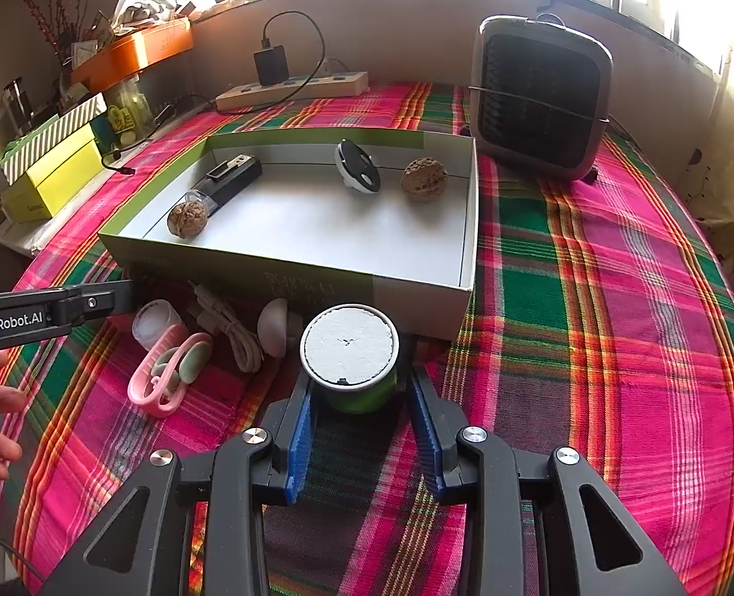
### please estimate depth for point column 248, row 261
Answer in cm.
13.3 centimeters.

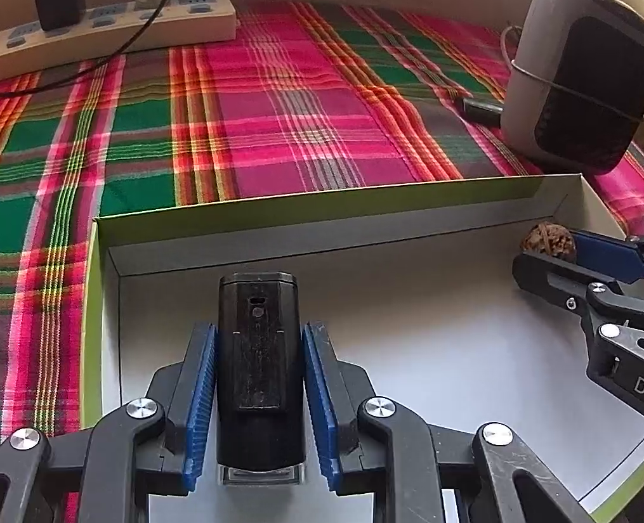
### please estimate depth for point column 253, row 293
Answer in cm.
12.0 centimeters.

